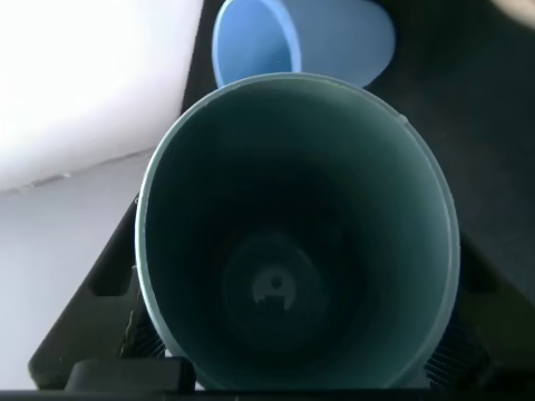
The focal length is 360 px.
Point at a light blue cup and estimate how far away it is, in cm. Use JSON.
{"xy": [327, 38], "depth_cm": 18.6}
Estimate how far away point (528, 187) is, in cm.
20.0
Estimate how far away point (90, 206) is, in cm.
56.0
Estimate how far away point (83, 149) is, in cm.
54.1
